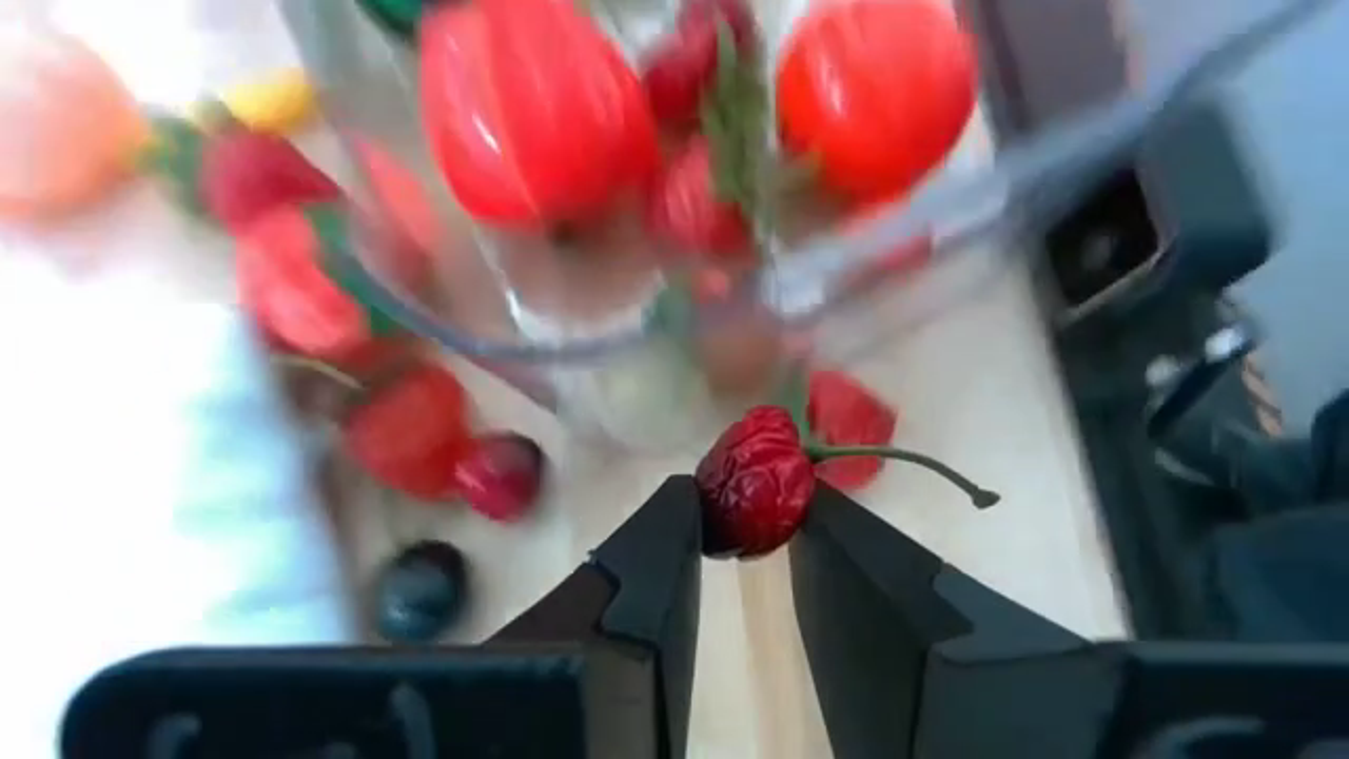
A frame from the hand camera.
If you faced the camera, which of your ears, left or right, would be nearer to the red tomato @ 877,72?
Left
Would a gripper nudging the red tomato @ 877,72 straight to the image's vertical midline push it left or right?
Left
